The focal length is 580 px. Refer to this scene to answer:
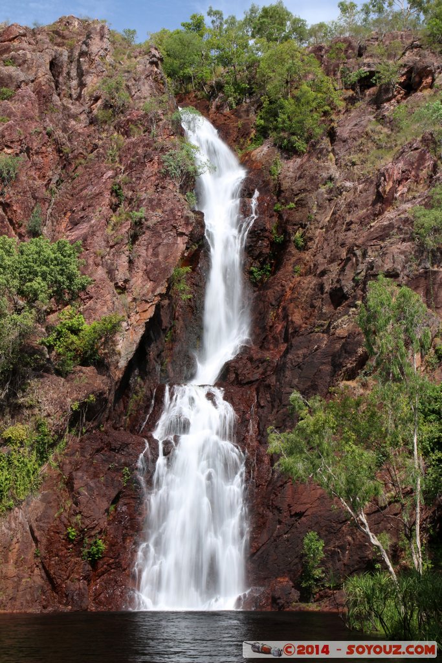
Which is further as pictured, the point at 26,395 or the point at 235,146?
the point at 235,146

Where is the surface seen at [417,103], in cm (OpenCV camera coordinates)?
(1568, -1825, 4669)

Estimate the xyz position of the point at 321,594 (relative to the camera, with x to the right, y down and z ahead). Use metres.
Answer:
(4.47, 11.73, 26.03)

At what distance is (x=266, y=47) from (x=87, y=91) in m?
23.1

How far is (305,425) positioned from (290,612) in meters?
10.2

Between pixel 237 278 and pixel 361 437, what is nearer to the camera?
pixel 361 437

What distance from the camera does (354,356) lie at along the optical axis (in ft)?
102

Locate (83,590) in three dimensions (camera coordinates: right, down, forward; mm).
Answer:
(-6159, 11606, 26203)

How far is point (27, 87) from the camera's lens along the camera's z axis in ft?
150

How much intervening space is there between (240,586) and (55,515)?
9.24 meters

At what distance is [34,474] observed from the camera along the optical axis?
28484 millimetres

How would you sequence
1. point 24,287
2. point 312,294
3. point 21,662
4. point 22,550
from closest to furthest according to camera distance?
point 21,662 → point 22,550 → point 24,287 → point 312,294

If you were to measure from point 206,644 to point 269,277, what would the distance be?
3045cm

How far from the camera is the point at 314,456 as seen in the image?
63.2 feet

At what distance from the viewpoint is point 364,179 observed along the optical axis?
41688 millimetres

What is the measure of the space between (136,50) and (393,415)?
45373mm

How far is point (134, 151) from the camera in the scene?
142 ft

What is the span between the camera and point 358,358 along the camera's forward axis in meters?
31.0

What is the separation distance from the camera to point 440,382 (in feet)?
93.0

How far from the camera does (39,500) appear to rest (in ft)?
90.7

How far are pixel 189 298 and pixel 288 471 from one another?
2354 centimetres

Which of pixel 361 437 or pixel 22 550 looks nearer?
pixel 361 437

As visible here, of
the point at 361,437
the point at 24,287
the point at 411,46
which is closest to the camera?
the point at 361,437
